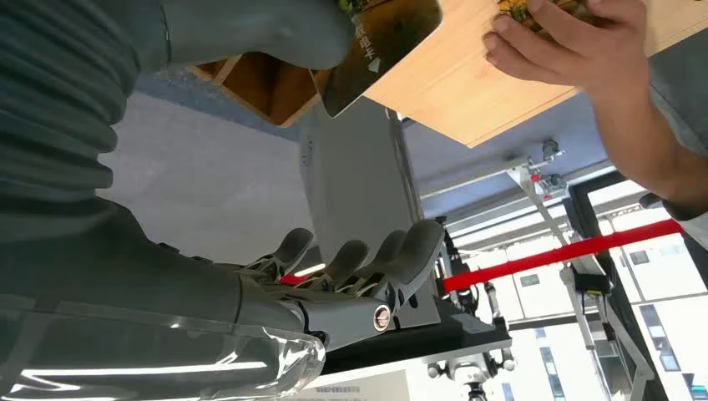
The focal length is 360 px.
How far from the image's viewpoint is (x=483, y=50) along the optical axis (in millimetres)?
346

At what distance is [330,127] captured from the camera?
0.906m

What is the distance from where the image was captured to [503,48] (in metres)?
0.314

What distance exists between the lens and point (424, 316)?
720 millimetres

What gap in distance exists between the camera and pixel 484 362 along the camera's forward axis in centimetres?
243.8

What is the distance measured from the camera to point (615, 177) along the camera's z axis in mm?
2822
